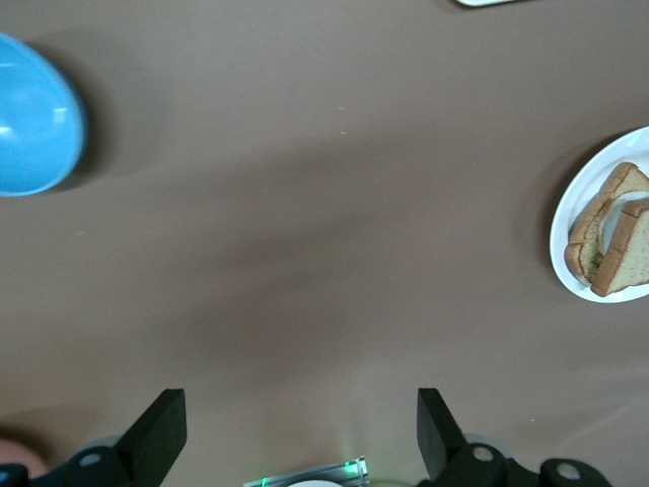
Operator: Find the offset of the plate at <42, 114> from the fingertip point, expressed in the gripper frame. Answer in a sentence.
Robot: The hand-frame displacement from the fingertips to the plate at <42, 114> is 26.2 centimeters to the left, 17.1 centimeters up and 22.2 centimeters forward.
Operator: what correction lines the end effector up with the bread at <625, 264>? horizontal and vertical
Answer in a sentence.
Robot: Lining the jaws up with the bread at <625, 264> requires a translation of 34.0 centimeters to the right and 2.0 centimeters up.
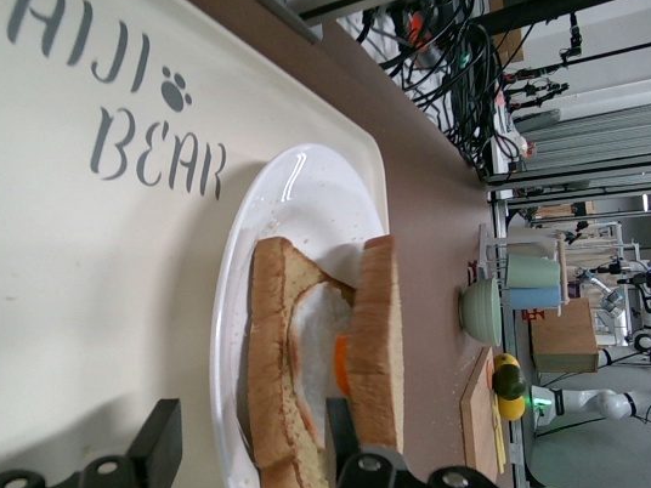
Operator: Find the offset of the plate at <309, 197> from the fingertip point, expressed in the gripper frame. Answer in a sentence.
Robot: The hand-frame displacement from the fingertips to the plate at <309, 197> is 2.6 centimeters to the right, 8.0 centimeters up and 12.5 centimeters forward.
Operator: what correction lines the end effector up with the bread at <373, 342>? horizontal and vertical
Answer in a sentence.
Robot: Lining the jaws up with the bread at <373, 342> requires a translation of 5.3 centimeters to the right and 1.1 centimeters up.
